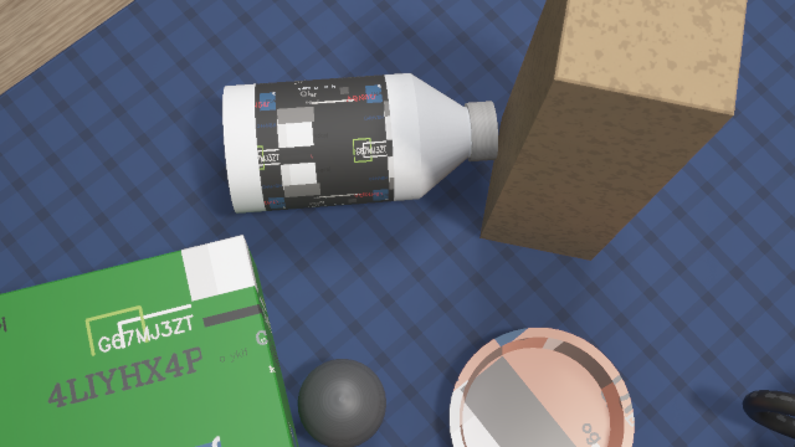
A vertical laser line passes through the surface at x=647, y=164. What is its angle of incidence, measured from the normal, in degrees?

Approximately 90°.

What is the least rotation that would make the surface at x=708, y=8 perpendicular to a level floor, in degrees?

Approximately 90°.

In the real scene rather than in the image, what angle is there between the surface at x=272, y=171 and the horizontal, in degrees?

Approximately 42°.

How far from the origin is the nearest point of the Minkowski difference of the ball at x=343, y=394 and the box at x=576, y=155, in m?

Approximately 0.092 meters.

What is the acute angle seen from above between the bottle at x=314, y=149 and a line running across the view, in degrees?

Approximately 5°.

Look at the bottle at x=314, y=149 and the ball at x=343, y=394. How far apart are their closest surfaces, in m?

Approximately 0.076 meters.

